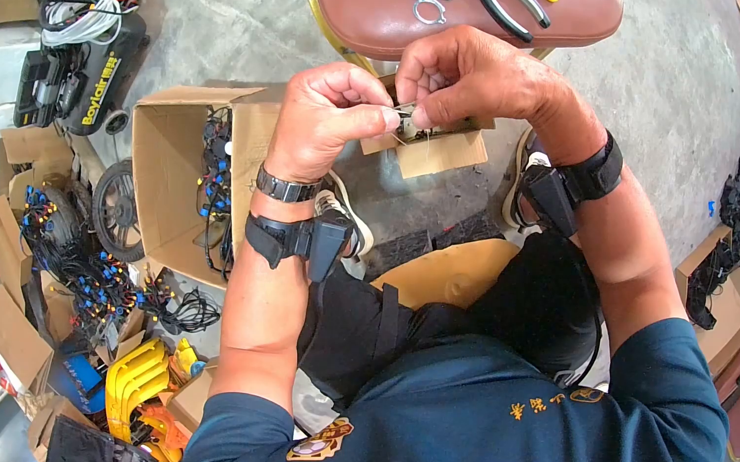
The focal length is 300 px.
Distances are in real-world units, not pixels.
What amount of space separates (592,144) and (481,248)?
33.9 centimetres

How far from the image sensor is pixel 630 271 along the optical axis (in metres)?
0.200

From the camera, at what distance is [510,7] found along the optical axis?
21.7 cm

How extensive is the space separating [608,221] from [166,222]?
3.050 ft

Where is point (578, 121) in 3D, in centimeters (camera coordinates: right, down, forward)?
(16.2, -8.2, 18.2)

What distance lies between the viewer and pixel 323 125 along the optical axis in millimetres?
208

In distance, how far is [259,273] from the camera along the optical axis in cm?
27.7

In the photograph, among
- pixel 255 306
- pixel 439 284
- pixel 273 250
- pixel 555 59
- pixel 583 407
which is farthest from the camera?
pixel 555 59

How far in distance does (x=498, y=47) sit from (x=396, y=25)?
127 millimetres

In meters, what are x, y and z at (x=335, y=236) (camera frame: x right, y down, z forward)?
(-0.031, 0.005, 0.271)

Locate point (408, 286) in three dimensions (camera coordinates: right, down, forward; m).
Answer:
(0.070, 0.101, 0.539)

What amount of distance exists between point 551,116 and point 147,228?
2.824 feet

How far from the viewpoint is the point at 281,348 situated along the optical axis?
30.7 centimetres

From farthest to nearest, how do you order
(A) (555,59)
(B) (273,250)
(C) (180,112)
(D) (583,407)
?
1. (C) (180,112)
2. (A) (555,59)
3. (B) (273,250)
4. (D) (583,407)

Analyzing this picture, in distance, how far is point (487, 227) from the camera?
650 mm

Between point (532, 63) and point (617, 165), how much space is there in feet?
0.357

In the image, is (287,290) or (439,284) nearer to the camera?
(287,290)

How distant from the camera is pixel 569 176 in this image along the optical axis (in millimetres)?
215

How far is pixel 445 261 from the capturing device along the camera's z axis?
527 millimetres

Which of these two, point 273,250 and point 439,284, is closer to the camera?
point 273,250

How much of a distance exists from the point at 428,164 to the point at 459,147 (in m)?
0.078

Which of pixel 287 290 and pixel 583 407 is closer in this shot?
pixel 583 407

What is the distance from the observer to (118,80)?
27.45 inches
